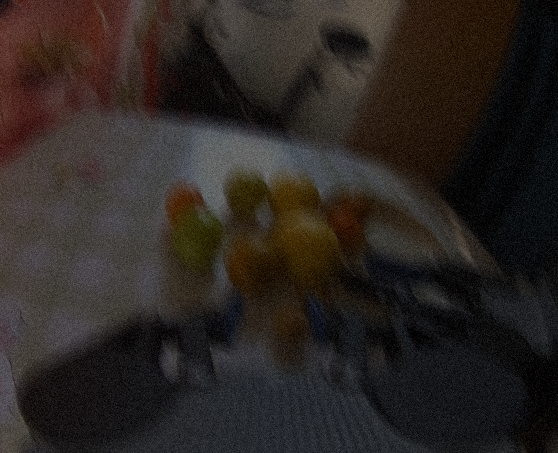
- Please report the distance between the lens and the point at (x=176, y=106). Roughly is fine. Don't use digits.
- One hundred nine centimetres
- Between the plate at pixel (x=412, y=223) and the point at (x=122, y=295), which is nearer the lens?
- The point at (x=122, y=295)
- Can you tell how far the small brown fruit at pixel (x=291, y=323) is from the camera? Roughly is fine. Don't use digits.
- Seventeen centimetres
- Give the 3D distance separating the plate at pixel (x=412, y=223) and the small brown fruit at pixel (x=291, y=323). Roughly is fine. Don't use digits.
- Twenty-six centimetres
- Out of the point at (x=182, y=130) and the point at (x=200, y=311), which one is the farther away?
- The point at (x=182, y=130)
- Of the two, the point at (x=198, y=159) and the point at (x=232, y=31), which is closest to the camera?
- The point at (x=198, y=159)
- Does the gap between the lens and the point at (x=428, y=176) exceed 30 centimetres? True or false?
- True
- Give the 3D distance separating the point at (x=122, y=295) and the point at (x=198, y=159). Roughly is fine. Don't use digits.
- Twenty-three centimetres
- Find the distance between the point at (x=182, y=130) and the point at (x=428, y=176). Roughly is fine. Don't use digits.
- Sixty-five centimetres
